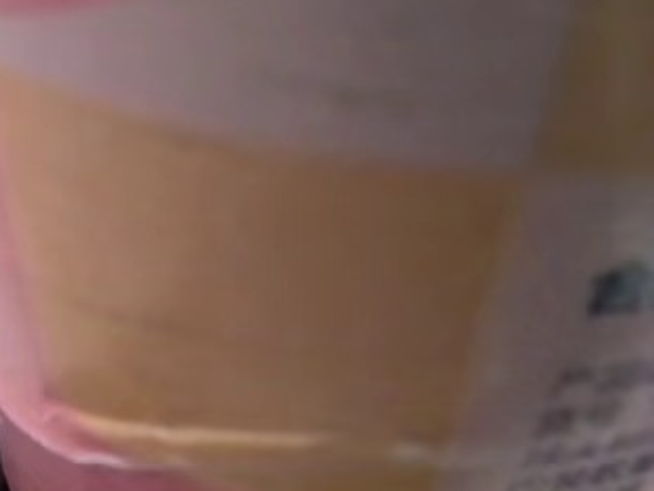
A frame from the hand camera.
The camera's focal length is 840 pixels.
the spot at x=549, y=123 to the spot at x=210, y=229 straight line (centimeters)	2
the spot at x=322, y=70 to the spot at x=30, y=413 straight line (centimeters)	3
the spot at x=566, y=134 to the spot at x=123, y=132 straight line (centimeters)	2
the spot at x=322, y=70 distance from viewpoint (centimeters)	4
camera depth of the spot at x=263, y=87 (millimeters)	42
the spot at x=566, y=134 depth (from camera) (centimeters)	4
